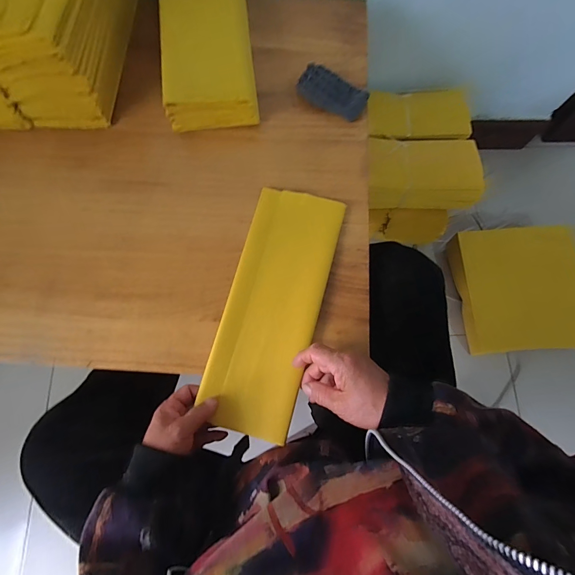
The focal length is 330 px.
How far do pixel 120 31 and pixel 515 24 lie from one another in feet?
3.268

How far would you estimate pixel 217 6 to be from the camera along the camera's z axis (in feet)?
1.612

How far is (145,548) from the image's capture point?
299 millimetres

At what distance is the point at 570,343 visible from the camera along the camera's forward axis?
0.879 meters

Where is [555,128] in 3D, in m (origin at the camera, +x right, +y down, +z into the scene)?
(0.805, -0.477, 0.994)

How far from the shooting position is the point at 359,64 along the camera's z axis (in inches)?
21.47

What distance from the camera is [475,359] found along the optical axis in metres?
0.879

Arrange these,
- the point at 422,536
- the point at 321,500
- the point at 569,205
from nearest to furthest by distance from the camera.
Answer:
the point at 422,536, the point at 321,500, the point at 569,205

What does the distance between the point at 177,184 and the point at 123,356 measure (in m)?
0.251

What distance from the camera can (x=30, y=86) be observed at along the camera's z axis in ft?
1.467

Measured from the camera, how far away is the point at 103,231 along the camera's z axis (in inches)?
18.43

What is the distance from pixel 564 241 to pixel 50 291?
1.097 meters

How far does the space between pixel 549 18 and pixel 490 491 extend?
1139mm

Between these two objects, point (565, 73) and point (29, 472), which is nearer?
point (29, 472)

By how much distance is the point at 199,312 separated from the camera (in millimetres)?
435

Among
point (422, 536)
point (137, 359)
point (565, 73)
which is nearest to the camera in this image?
point (422, 536)

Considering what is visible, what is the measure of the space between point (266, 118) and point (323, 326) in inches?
13.22

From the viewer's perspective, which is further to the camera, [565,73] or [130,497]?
[565,73]

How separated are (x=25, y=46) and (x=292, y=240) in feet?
1.289

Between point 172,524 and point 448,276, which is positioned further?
point 448,276

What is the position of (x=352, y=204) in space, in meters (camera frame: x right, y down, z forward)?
(0.093, -0.119, 0.474)

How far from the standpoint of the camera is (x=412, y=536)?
8.19 inches

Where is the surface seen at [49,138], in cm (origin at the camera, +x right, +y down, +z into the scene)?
(-36.6, -22.8, 50.8)
